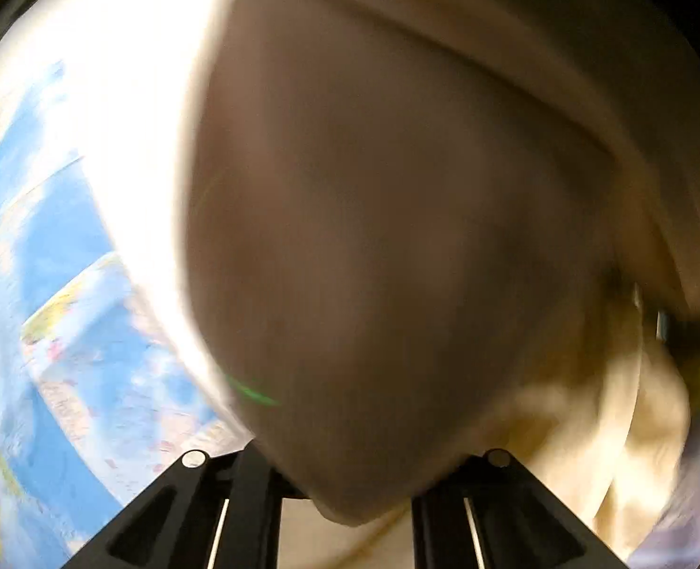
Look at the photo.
depth offset the spot at pixel (116,287) relative to the spot at pixel (106,403): 0.039 meters
far object the spot at pixel (142,451) vs the spot at pixel (115,288): the spot at pixel (115,288)
the spot at pixel (211,421) camera distance: 0.170 meters
depth reading for the spot at pixel (132,436): 0.139 meters
the spot at pixel (127,487) distance from lens: 0.123 meters
